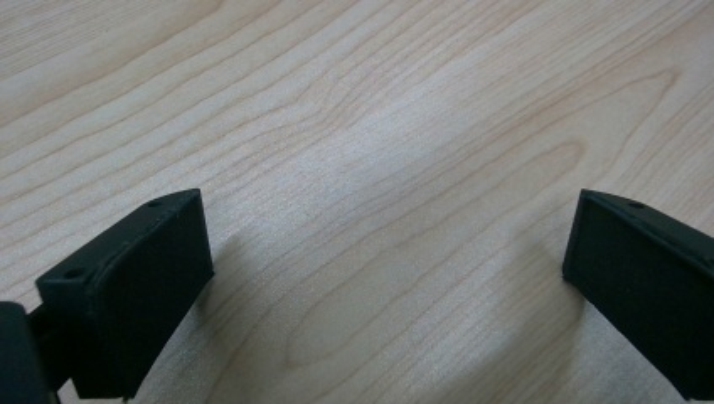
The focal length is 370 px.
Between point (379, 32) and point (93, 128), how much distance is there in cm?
10.0

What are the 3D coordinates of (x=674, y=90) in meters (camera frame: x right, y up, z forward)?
(0.106, 0.038, 0.121)

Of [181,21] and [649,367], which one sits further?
[181,21]

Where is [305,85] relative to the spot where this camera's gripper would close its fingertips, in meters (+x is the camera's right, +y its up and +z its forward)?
(-0.027, 0.041, 0.010)

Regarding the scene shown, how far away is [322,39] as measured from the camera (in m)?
0.129

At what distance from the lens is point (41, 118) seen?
0.116 metres

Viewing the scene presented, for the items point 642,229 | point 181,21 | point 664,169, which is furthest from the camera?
point 181,21

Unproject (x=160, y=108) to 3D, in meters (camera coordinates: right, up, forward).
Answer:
(-0.064, 0.030, 0.118)

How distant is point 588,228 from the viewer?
0.079m

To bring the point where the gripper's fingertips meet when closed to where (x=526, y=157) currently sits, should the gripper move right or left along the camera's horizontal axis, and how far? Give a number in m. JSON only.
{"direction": "right", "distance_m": 0.042}

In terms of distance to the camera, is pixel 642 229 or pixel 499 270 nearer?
pixel 642 229

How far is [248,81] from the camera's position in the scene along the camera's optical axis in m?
0.122

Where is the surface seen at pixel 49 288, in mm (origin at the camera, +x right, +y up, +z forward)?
(-44, -12, 51)

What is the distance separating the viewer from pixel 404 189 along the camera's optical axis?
0.351ft

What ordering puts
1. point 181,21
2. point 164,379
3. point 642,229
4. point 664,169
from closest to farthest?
point 642,229, point 164,379, point 664,169, point 181,21

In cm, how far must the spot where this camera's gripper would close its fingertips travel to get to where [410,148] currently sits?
1.9

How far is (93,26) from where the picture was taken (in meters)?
0.131

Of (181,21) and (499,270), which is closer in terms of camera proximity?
(499,270)

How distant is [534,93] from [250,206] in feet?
0.322

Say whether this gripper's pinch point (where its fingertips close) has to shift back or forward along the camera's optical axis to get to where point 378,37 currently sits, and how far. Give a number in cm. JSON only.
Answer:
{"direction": "forward", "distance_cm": 1.8}

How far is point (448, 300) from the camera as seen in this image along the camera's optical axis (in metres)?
0.095

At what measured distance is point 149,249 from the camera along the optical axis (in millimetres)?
64

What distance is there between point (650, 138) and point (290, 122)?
0.113m

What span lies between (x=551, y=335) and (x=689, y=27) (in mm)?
127

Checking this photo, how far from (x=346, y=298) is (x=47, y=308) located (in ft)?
0.198

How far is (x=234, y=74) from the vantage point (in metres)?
0.123

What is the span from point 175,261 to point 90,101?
0.273 ft
